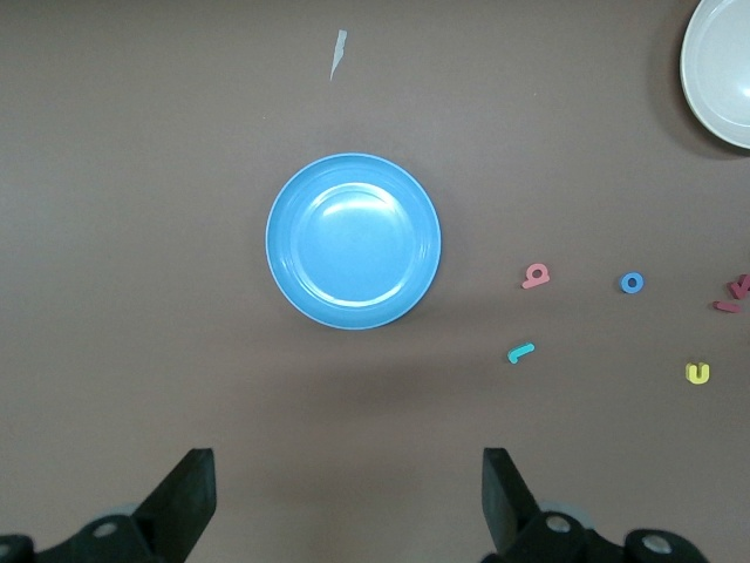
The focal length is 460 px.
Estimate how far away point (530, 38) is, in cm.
49.5
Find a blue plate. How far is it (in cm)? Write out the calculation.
Location: (353, 229)
Edges: (353, 154), (353, 329)
Span in pixels = 329 - 154 = 175 px
Real span ≈ 19.8 cm
Depth = focal length · real span / span in pixels = 460 · 19.8 / 175 = 52.0 cm
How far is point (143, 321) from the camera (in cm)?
55.8
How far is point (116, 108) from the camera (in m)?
0.522
